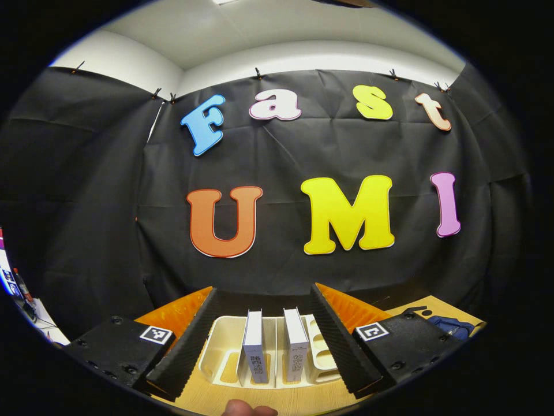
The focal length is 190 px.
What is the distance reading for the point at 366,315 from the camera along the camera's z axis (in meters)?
0.087

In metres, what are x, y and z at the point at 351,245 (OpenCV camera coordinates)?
(0.276, 0.155, 0.627)

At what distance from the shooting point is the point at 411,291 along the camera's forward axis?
0.491m

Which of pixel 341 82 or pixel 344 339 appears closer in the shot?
pixel 344 339

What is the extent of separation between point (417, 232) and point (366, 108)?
2.323 ft

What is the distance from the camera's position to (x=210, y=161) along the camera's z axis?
786mm

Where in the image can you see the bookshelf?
(221, 352)

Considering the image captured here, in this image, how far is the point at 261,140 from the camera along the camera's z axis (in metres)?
0.774

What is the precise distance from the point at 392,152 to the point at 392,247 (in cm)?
46.1

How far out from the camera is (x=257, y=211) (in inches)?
27.95

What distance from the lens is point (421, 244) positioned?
0.512 m

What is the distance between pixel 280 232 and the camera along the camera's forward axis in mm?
682

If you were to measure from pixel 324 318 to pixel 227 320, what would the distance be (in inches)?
14.66

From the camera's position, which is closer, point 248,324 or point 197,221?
point 248,324

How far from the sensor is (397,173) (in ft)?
2.063

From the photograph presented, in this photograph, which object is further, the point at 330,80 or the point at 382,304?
the point at 330,80

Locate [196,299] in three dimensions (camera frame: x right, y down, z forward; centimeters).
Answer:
(-6.3, 8.4, 11.9)

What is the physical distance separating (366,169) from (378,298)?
583 millimetres
